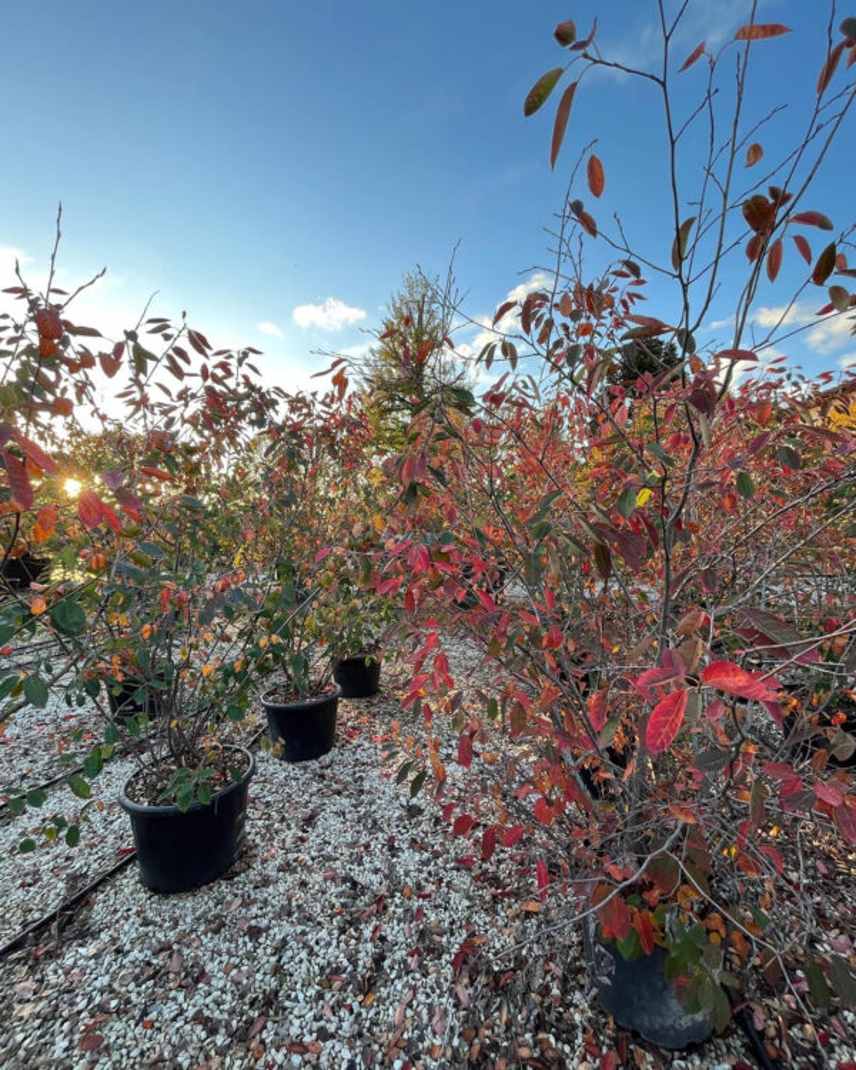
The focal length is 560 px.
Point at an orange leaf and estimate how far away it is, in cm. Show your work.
Location: (665, 722)
Endpoints: (649, 752), (681, 691)
Size in the image = √((681 − 649)² + (752 − 691)²) = 69 px
True size ≈ 8.6 cm
Distance from the camera = focal length × true size / size in the image = 560 × 8.6 / 69 = 69.8 cm
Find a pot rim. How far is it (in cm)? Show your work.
Location: (193, 806)
Endpoints: (127, 812), (254, 769)
Size in the image = √((254 − 127)² + (812 − 769)²) = 134 px
True size ≈ 40.8 cm
Distance from the camera = focal length × true size / size in the image = 560 × 40.8 / 134 = 170.5 cm
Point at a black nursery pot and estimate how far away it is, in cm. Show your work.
Location: (190, 838)
Endpoints: (140, 868), (254, 772)
Size in the image = √((254 − 140)² + (868 − 772)²) = 149 px
True size ≈ 47.3 cm
Distance from the camera = focal length × true size / size in the image = 560 × 47.3 / 149 = 177.8 cm
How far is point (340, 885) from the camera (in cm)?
183.2
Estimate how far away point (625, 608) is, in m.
1.831
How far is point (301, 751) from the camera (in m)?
2.575
